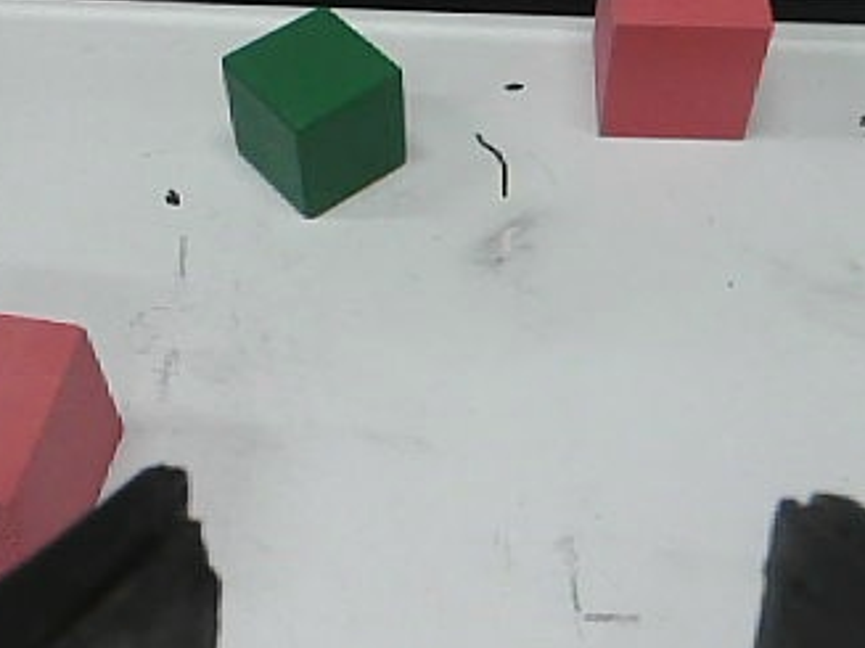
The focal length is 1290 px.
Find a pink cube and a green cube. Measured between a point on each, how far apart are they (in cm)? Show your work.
Pink cube: pixel (683, 22), depth ≈ 47.0 cm
Green cube: pixel (313, 93), depth ≈ 45.7 cm
Gap in the image plane ≈ 13.5 cm
Depth gap = 47.0 − 45.7 = 1.3 cm
Distance = √(gap in the image plane² + depth gap²) = √(13.5² + 1.3²) = 13.6 cm
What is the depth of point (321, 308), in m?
0.46
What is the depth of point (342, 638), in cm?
38.5
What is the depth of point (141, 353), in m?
0.44
